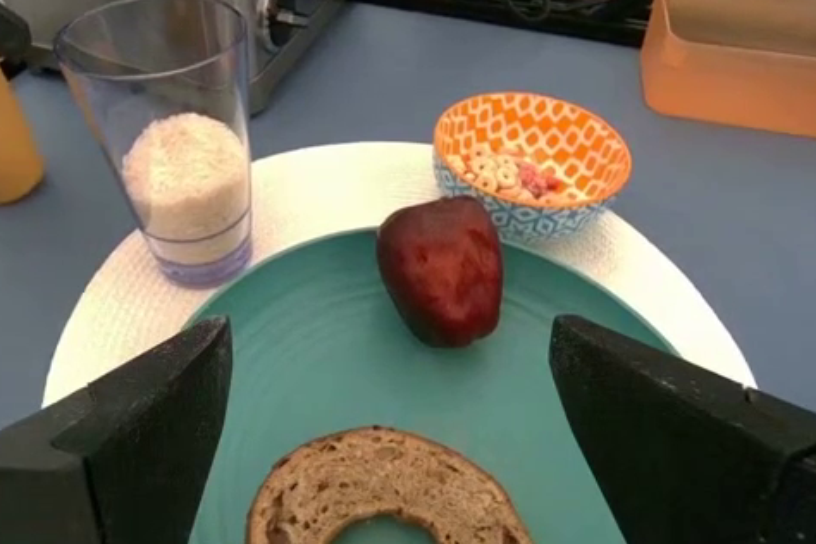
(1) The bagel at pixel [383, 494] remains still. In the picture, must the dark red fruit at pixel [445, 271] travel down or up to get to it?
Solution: Down
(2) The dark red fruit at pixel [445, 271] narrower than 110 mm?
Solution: Yes
